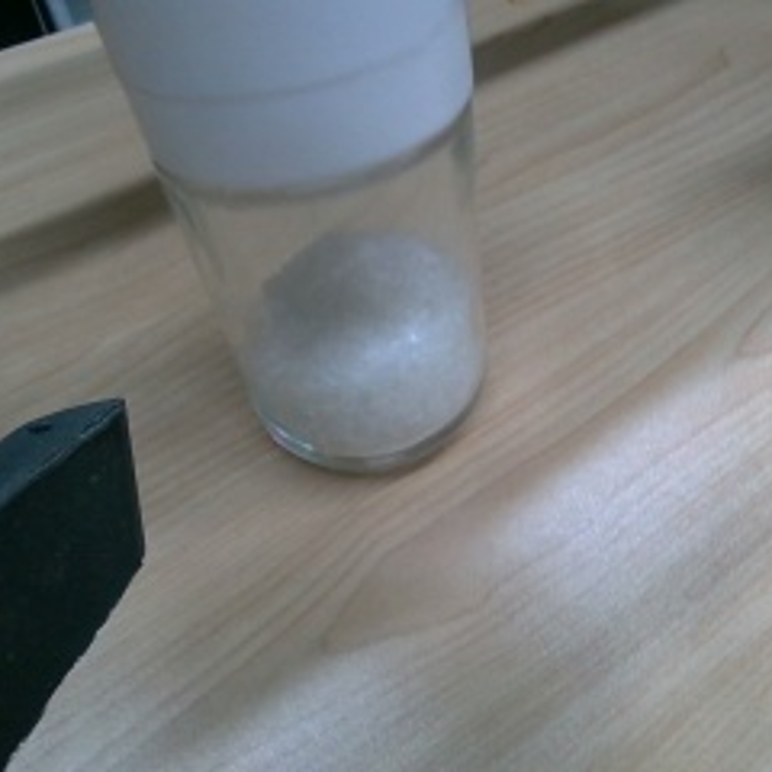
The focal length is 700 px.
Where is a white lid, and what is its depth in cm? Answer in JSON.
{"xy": [284, 91], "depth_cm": 9.9}
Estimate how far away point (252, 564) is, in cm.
15.8
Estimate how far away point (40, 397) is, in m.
0.206
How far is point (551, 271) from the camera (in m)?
0.217
